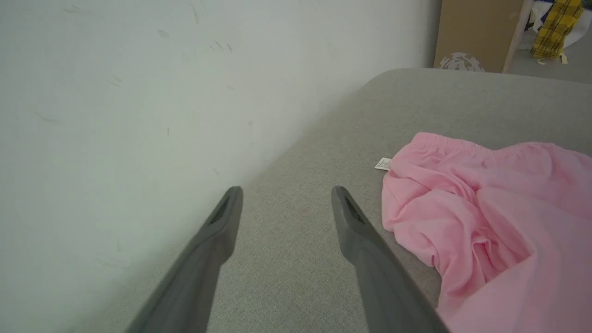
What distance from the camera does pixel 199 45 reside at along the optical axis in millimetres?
384

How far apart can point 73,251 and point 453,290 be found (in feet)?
1.76

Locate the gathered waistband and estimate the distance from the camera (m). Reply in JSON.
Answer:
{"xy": [444, 140], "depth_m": 0.312}

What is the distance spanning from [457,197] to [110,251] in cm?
54.9

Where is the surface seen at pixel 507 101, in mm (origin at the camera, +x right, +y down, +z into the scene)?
(396, -115, 407)

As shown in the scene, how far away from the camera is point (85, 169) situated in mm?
337

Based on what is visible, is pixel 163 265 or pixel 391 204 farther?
pixel 163 265

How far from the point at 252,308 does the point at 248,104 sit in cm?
38.2

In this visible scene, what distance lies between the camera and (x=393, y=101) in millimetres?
520

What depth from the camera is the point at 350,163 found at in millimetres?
384

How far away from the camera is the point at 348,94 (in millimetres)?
729

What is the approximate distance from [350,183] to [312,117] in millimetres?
346

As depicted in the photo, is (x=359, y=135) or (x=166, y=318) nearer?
(x=166, y=318)

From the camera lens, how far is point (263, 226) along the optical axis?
0.33 m

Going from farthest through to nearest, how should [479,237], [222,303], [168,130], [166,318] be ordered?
[168,130] → [222,303] → [479,237] → [166,318]

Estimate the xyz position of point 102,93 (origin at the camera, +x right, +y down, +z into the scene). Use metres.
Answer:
(-0.279, -0.101, 0.318)

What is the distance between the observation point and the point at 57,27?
262 mm

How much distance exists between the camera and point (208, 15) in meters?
0.38
